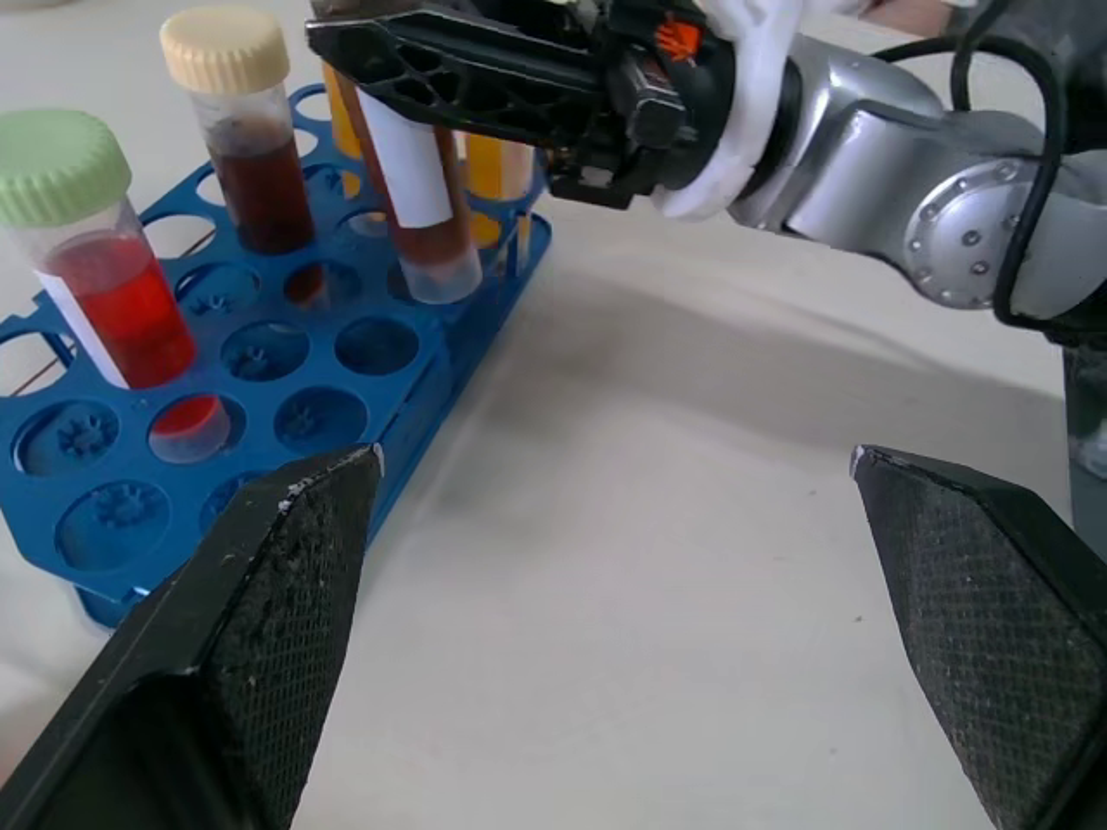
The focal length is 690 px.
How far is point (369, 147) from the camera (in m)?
0.204
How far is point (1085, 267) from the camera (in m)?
0.212
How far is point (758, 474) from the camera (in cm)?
26.9
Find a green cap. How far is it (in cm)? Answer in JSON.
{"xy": [63, 165], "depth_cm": 16.2}
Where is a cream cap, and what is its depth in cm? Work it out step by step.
Pixel: (225, 51)
Endpoints: (165, 53), (286, 47)
Apparent size = sqrt((286 - 165)**2 + (53 - 47)**2) = 121 px
Physical size ~ 3.4 cm
Distance = focal length * physical size / apparent size = 690 * 3.4 / 121 = 19.4 cm
